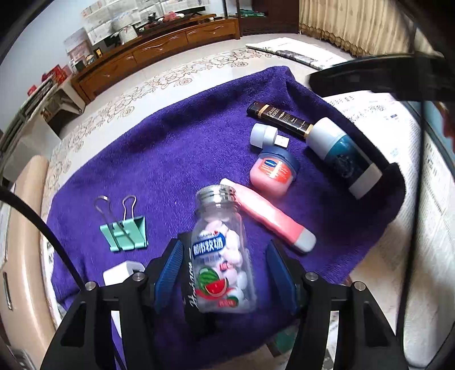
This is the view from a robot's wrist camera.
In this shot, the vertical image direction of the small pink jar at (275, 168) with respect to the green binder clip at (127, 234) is up.
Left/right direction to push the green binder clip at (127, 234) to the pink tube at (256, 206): right.
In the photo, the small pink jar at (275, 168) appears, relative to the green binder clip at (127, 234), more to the right.
